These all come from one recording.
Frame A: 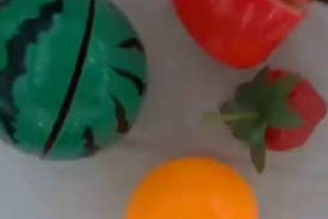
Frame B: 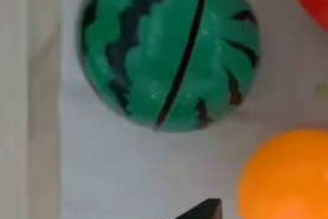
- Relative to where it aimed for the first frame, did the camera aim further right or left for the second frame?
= left
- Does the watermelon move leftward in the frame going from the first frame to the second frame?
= no
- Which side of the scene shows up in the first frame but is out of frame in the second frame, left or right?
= right
